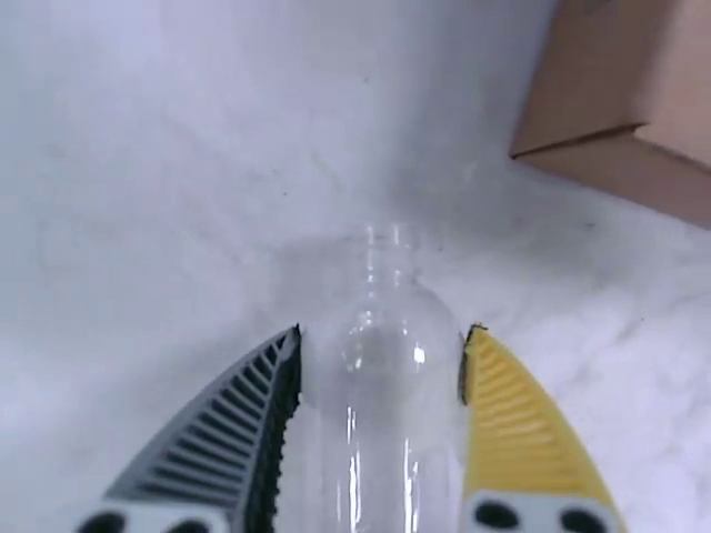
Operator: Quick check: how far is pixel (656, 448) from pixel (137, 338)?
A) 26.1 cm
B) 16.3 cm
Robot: B
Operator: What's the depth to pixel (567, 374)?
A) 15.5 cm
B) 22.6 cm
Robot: A
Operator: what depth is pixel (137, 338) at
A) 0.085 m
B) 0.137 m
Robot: B
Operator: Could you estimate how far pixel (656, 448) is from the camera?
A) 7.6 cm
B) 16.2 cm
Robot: B
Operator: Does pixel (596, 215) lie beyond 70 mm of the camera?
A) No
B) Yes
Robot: B
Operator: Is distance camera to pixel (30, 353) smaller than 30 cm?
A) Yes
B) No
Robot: A
